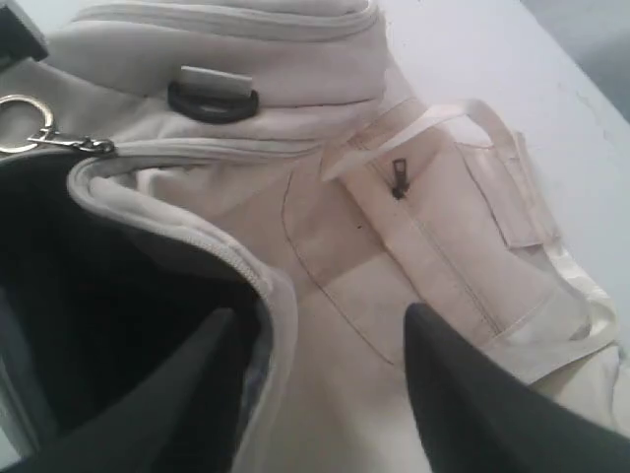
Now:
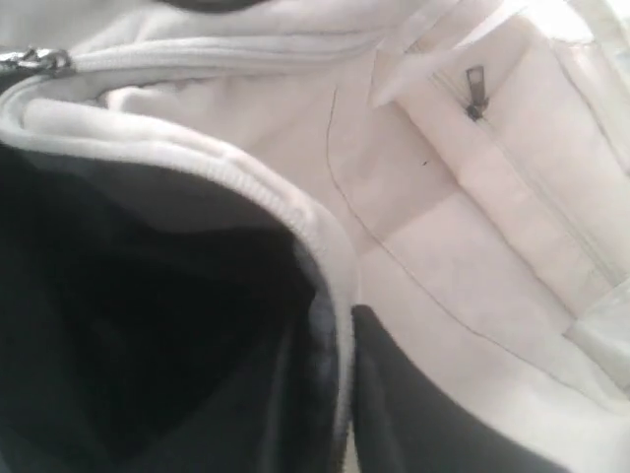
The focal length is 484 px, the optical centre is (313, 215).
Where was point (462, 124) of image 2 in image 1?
[388, 202]
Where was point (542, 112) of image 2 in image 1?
[448, 197]
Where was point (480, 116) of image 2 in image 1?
[403, 196]
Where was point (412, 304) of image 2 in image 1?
[342, 338]
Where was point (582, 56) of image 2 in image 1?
[481, 157]
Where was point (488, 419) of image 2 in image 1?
[394, 432]
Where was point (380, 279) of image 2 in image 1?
[318, 317]
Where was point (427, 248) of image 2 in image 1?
[357, 295]
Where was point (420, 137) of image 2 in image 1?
[358, 207]
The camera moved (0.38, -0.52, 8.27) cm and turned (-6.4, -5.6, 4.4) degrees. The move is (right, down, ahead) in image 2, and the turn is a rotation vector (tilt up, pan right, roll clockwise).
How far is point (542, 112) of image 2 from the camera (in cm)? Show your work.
In image 1: (448, 197)
Lens distortion: small
Without the rotation = (448, 197) rotated by (6.4, 5.6, -4.4) degrees = (499, 128)
Shift in x = 499 - 542 = -43 px
Pixels from centre = 499 - 313 = 186 px
Depth = (focal length × move right - pixels from centre × move ahead) / shift = (484 × 0.38 - 186 × 8.27) / (-43) = (183.92 - 1538.22) / (-43) = -1354.3 / (-43) = 31.5 cm
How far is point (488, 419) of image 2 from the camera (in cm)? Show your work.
In image 1: (394, 432)
Lens distortion: small
Without the rotation = (394, 432) rotated by (6.4, 5.6, -4.4) degrees = (453, 366)
Shift in y = 366 - 419 = -53 px
Pixels from centre = 366 - 215 = 151 px
Depth = (focal length × move down - pixels from centre × move ahead) / shift = (484 × (-0.52) - 151 × 8.27) / (-53) = (-251.68 - 1248.77) / (-53) = -1500.45 / (-53) = 28.3 cm
